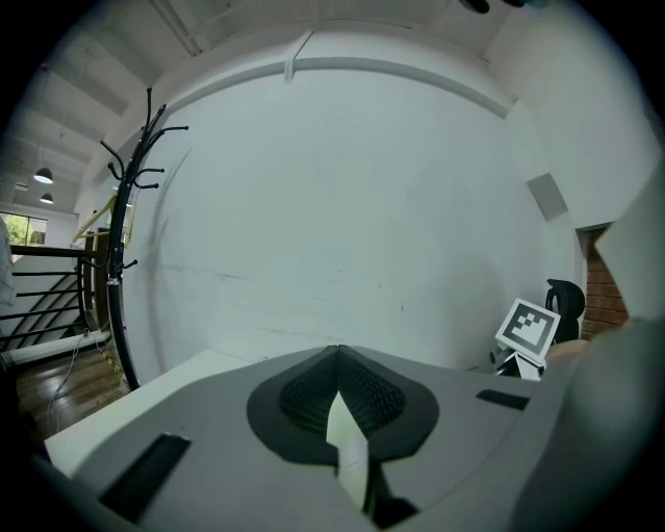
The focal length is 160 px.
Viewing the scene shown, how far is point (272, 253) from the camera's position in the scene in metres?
0.476

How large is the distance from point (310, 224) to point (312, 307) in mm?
253

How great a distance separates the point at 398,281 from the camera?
1.474 feet

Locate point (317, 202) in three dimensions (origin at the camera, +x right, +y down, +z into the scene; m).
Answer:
(-0.046, -0.199, 0.471)

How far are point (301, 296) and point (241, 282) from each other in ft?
0.687

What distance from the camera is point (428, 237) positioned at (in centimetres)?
44.6

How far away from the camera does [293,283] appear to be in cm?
46.9

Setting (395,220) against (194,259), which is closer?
(395,220)

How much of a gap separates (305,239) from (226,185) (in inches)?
15.56

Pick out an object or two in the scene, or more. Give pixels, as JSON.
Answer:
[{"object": "thin pale sheet", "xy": [349, 442]}, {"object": "coat rack", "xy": [118, 237]}]

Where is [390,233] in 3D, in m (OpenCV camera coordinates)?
(0.176, -0.098, 0.454)

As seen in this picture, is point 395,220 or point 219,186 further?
point 219,186

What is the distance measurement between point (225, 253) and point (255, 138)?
1.549 feet

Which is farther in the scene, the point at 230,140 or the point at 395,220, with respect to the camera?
the point at 230,140

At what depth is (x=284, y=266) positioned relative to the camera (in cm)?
47.2

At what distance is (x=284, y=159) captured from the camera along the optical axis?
1.589 ft

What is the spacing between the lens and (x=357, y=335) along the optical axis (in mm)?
452

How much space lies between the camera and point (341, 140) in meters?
0.473
